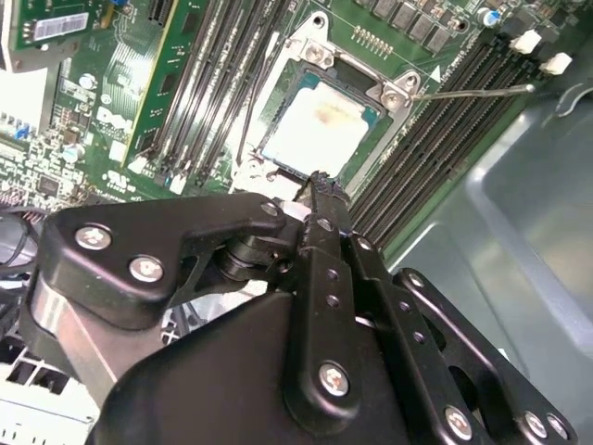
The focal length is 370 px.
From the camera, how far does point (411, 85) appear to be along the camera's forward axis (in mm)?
192

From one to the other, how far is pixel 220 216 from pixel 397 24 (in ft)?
0.445

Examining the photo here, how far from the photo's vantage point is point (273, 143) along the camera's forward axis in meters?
0.204

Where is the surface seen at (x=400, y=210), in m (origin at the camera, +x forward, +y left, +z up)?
(0.234, -0.067, 0.006)

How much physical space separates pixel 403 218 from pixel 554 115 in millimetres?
96

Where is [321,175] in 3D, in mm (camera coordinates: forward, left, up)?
(167, -12, 20)

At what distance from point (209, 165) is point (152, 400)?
0.179 metres

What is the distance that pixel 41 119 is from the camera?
19.8 centimetres

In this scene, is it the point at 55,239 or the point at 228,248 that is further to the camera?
the point at 228,248

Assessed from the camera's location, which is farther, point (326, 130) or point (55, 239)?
point (326, 130)

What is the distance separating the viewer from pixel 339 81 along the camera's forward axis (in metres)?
0.189

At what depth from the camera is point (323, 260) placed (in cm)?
9.7

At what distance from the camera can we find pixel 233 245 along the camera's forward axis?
10.7 cm

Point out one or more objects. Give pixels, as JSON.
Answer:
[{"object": "thin wire locking lever", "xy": [478, 93]}]

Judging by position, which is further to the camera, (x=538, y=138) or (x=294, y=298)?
(x=538, y=138)

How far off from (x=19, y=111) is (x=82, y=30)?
77mm

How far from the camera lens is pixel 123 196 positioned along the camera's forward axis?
0.767 ft

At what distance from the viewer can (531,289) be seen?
0.503ft
